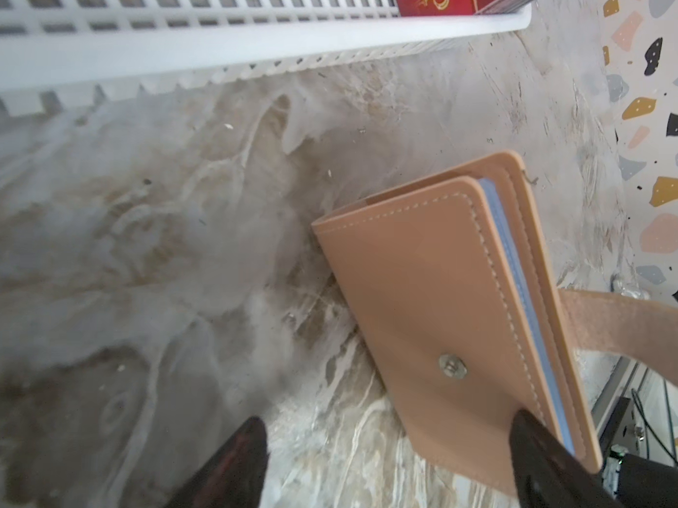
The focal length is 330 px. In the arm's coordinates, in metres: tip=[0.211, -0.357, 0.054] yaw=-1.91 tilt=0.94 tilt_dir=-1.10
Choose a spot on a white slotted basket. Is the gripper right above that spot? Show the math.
White slotted basket: pixel (262, 9)
Spot straight below the gripper: (320, 402)
Offset right in the image ≈ -0.032 m
Offset up in the image ≈ 0.130 m
Image right, in the arm's axes = (cos(yaw), sin(yaw)) = (cos(-1.91), sin(-1.91)) = (-0.333, -0.943)
Image up, in the arm's axes = (-sin(yaw), cos(yaw)) = (0.943, -0.333)
Move = offset right × image right + offset up × image up = -0.032 × (-0.333, -0.943) + 0.130 × (0.943, -0.333) = (0.133, -0.013) m
Goal = tip + move = (0.211, -0.357) + (0.133, -0.013) = (0.344, -0.370) m
Length of the move = √(0.133² + (-0.013)²) = 0.134 m
Lined up (within 0.02 m)? 0.134 ≥ 0.02, so no
